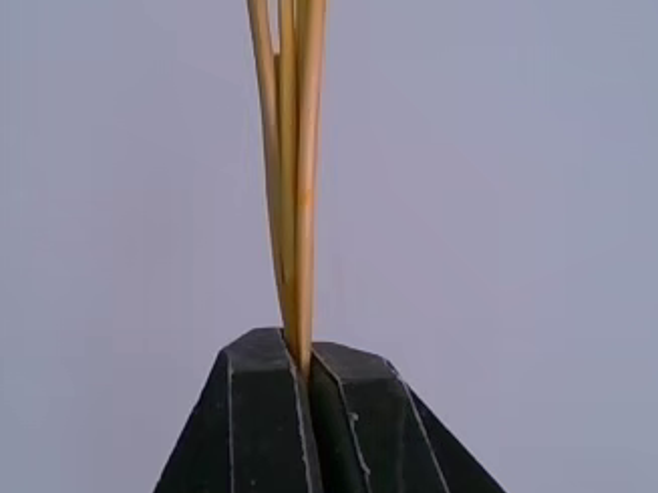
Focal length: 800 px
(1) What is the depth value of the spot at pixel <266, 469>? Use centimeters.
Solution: Roughly 6.6 centimeters from the viewpoint.
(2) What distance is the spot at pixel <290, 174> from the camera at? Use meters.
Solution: It's about 0.088 meters away.
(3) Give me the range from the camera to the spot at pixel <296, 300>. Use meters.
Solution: 0.088 meters from the camera.
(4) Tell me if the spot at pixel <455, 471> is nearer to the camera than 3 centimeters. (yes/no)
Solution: no
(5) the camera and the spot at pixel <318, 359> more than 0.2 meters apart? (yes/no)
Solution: no
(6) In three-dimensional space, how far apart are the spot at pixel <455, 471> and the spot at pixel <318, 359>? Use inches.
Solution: My estimate is 0.8 inches.
